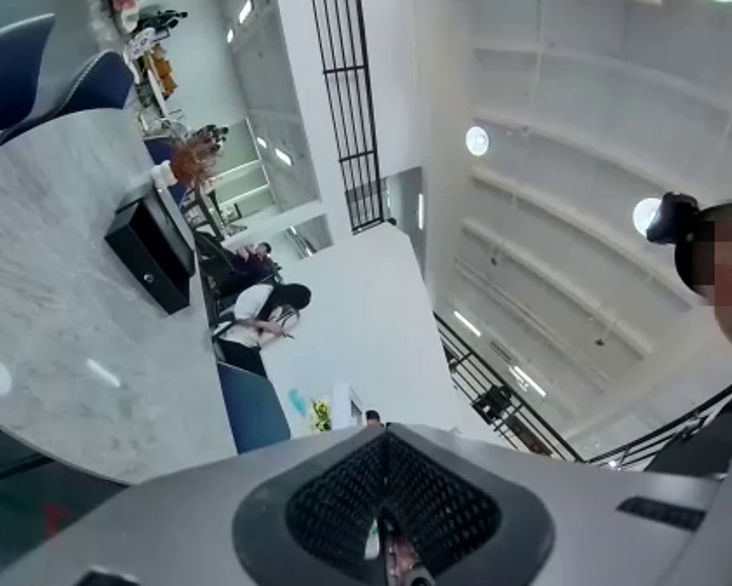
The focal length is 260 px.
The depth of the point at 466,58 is 3.51 meters.
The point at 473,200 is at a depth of 5.66 meters.
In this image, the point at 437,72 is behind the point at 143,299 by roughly 3.17 meters.
